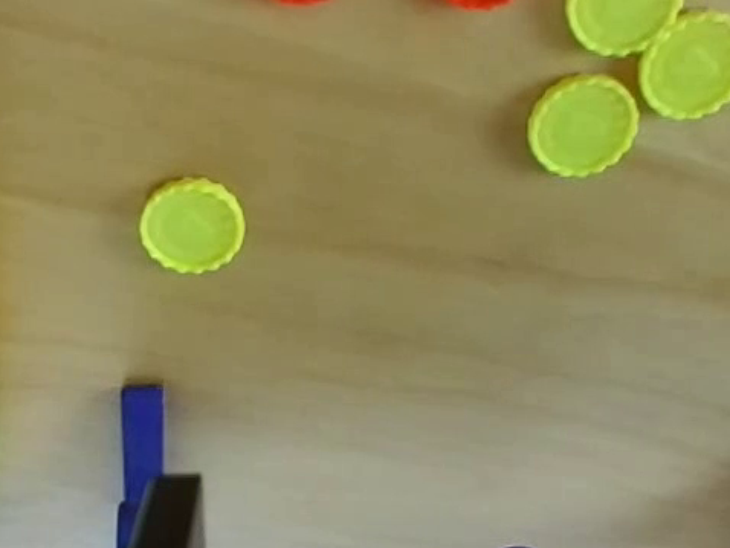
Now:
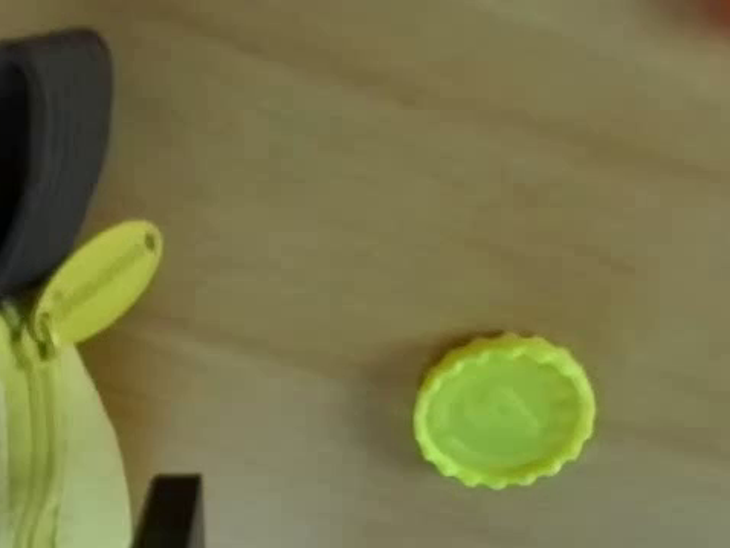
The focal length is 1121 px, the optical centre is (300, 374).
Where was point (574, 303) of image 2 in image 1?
[220, 156]
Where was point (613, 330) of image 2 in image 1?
[246, 171]
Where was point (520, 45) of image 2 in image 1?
[153, 13]
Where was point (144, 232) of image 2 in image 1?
out of view
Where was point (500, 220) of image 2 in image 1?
[166, 111]
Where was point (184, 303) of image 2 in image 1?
out of view
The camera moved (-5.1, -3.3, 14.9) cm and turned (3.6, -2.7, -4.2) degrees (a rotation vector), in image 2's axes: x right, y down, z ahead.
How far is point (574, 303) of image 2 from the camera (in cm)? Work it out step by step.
In image 1: (220, 156)
Lens distortion: small
Corrected for the turn = (220, 156) rotated by (-3.6, 2.7, 4.2) degrees = (287, 225)
Parallax in x = 287 - 574 = -287 px
Pixels from centre = 287 - 300 = -13 px
Depth = (focal length * move right - pixels from centre * move ahead) / parallax = (1121 * (-5.1) - (-13) * 14.9) / (-287) = (-5717.1 - (-193.7)) / (-287) = -5523.4 / (-287) = 19.2 cm
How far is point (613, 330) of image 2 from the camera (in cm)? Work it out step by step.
In image 1: (246, 171)
Lens distortion: small
Corrected for the turn = (246, 171) rotated by (-3.6, 2.7, 4.2) degrees = (311, 242)
Parallax in x = 311 - 613 = -302 px
Pixels from centre = 311 - 300 = 11 px
Depth = (focal length * move right - pixels from centre * move ahead) / parallax = (1121 * (-5.1) - 11 * 14.9) / (-302) = (-5717.1 - 163.9) / (-302) = -5881 / (-302) = 19.5 cm
